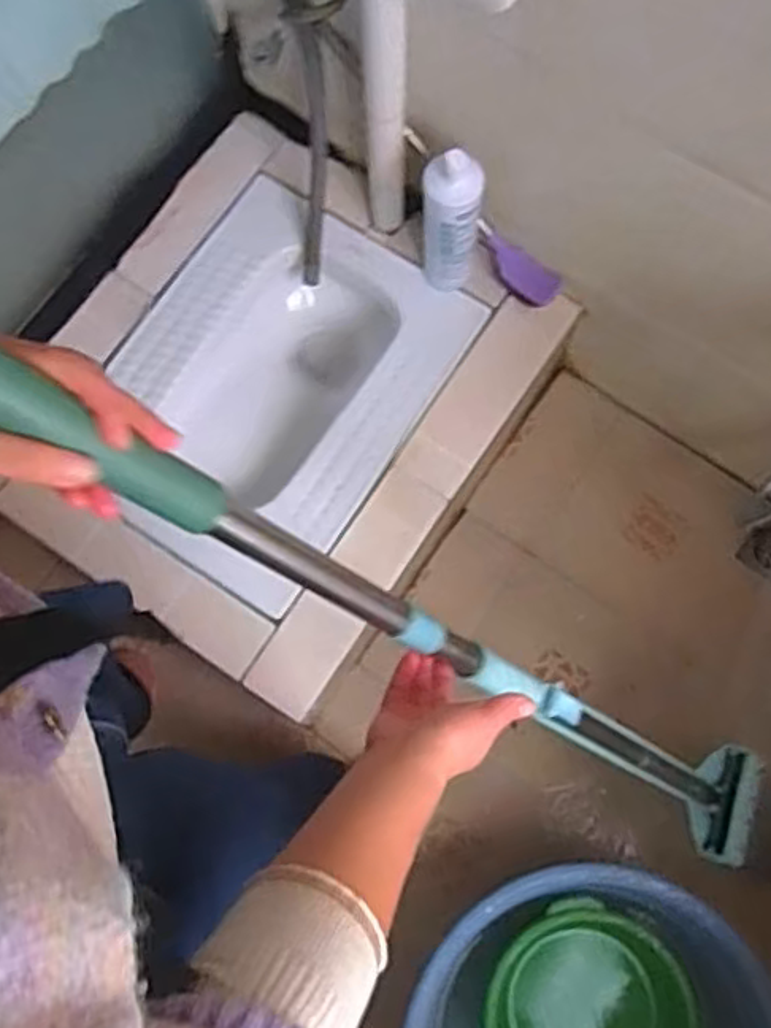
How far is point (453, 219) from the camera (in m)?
1.187
